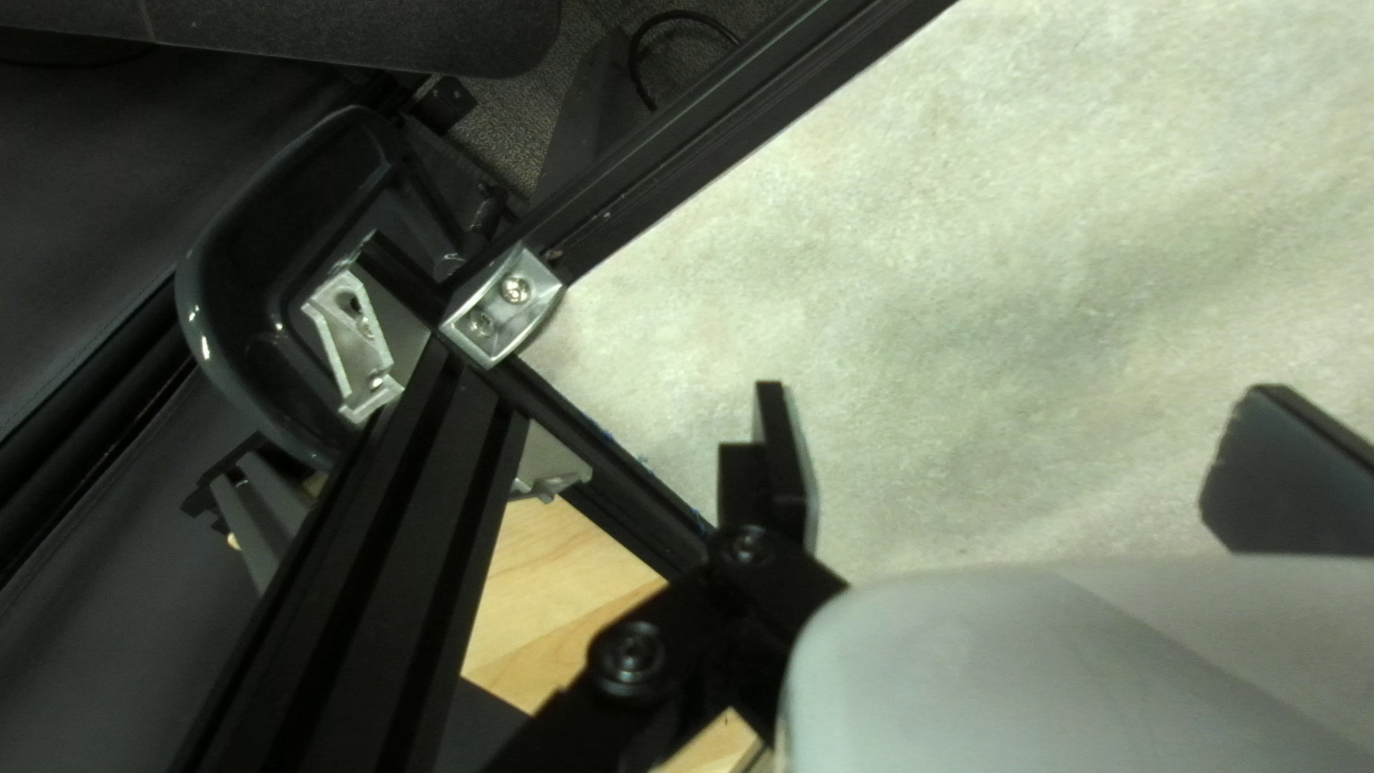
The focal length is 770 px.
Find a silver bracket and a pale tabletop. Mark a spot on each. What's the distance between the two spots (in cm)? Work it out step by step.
Silver bracket: pixel (500, 307), depth ≈ 22.6 cm
Pale tabletop: pixel (930, 286), depth ≈ 23.1 cm
Difference in the image plane ≈ 12.9 cm
Depth difference = 23.1 - 22.6 = 0.5 cm
Total distance = sqrt(difference in the image plane^2 + depth difference^2) = sqrt(12.9^2 + 0.5^2) = 12.9 cm
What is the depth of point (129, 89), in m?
0.686
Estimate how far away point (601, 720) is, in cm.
9.1
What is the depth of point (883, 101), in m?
0.197
